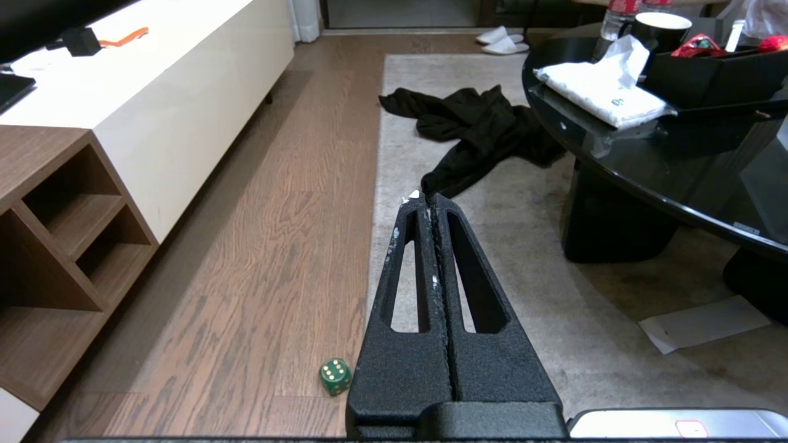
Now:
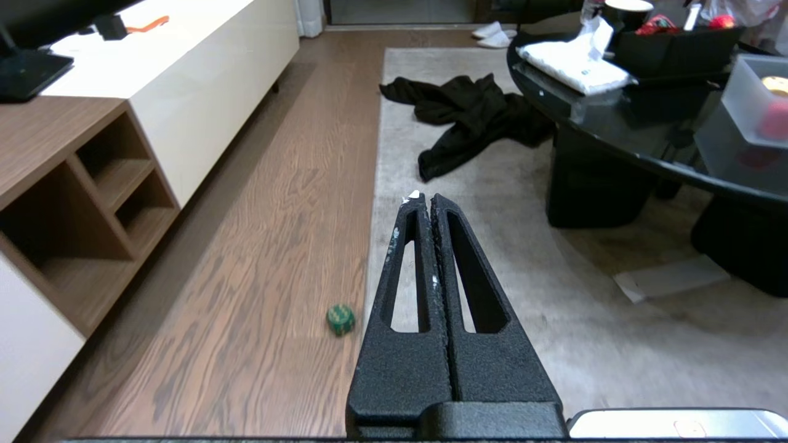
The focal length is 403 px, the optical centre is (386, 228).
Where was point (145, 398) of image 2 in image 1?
out of view
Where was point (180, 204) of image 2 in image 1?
[157, 239]
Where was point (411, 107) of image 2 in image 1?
[413, 121]
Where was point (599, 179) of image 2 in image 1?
[624, 214]
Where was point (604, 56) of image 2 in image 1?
[637, 82]
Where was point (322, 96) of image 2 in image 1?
[319, 108]
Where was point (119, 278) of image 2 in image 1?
[84, 332]
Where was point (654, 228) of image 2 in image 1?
[680, 263]
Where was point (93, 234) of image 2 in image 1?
[52, 284]
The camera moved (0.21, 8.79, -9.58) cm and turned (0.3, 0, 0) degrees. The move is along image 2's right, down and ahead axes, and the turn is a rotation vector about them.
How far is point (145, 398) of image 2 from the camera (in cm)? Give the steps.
Same point in image 1: out of view, so can't triangulate
Depth by eye ≈ 75.8 cm
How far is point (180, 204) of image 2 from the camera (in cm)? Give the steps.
Same point in image 1: (157, 239)
Lens distortion: small
Without the rotation = (157, 239) rotated by (-0.3, 0, 0) degrees = (157, 241)
Parallax in y = 241 - 204 = 37 px
Pixels from centre = 241 - 228 = 13 px
Depth = (focal length · move down - pixels from centre · move ahead) / parallax = (403 · 8.79 - 13 · (-9.58)) / 37 = (3542.37 - (-124.54)) / 37 = 3666.91 / 37 = 99.1 cm
